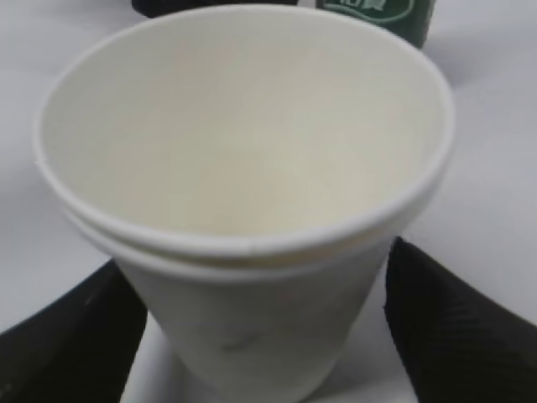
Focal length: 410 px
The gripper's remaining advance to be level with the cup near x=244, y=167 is 2.1 centimeters.
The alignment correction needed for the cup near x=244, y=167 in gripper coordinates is 0.6 centimeters to the left and 2.5 centimeters up.
